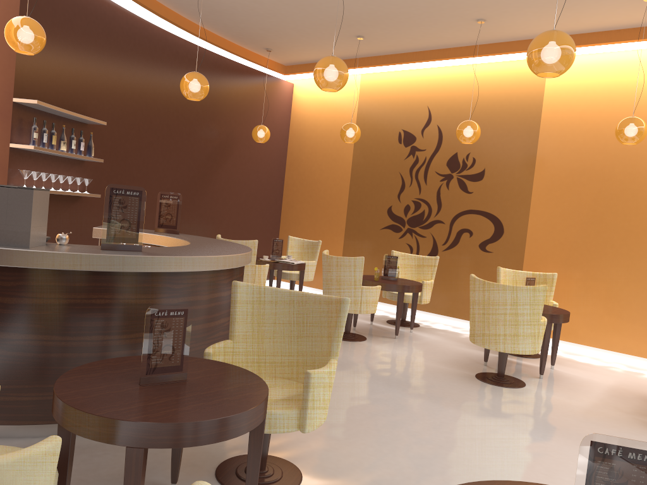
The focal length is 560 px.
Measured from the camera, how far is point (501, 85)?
8.01 m

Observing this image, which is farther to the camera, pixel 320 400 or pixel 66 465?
pixel 320 400

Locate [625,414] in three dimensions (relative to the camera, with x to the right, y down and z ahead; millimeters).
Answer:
(2611, 1487, 4838)

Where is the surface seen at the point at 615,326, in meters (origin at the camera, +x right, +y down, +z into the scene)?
(3.67, 1.06, 7.04)

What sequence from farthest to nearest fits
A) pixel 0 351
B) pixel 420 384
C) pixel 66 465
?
pixel 420 384 > pixel 0 351 > pixel 66 465

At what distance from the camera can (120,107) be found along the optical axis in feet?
23.9

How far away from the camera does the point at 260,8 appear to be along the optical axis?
7.22 m

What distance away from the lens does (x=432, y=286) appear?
7868 mm

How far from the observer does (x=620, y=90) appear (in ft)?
23.2

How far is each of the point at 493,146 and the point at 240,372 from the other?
644cm

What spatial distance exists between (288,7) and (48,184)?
361cm

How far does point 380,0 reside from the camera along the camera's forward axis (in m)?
6.56

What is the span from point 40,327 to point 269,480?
1548 mm

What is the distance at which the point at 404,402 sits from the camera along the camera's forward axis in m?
4.56

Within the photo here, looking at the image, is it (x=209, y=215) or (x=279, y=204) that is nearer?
(x=209, y=215)

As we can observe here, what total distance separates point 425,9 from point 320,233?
14.4 ft

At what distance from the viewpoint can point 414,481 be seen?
3191 mm

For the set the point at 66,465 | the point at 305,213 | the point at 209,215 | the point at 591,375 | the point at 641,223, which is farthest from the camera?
the point at 305,213

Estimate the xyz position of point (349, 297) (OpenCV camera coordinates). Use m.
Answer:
(0.30, 0.63, 6.41)

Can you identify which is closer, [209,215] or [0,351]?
[0,351]

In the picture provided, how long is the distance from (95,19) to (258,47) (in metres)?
2.90

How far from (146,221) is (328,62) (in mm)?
4423

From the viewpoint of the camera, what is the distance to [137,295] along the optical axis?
344cm
